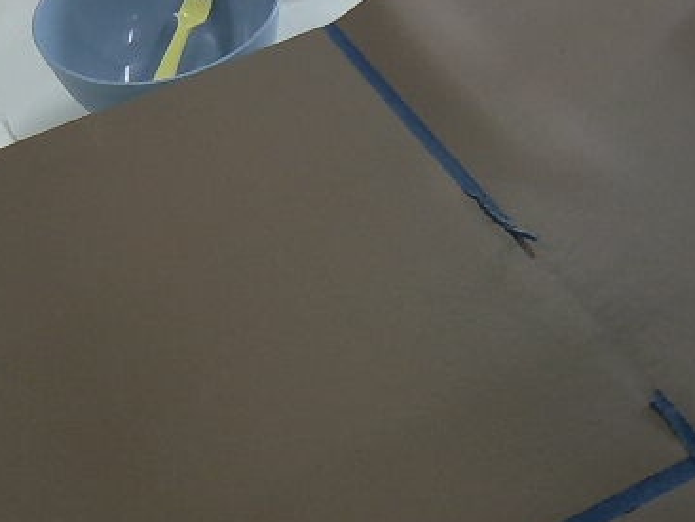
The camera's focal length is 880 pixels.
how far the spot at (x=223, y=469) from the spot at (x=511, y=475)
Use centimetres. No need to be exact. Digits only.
14

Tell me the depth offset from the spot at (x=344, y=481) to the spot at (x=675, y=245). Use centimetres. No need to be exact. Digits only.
8

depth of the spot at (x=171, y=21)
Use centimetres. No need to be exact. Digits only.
76

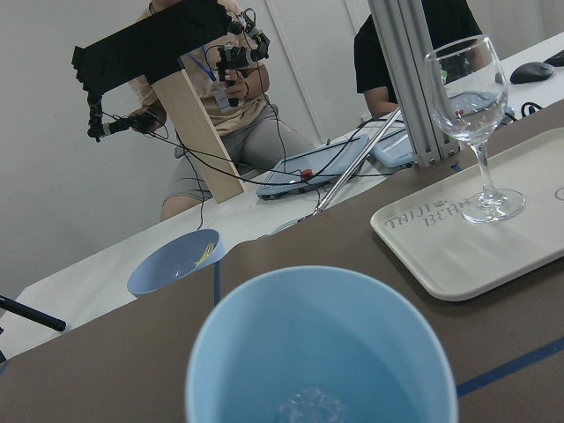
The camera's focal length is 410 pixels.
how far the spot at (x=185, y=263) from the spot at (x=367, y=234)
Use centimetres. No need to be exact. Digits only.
44

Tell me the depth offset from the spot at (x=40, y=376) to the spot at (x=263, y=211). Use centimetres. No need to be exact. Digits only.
45

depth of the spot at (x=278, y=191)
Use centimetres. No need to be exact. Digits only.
107

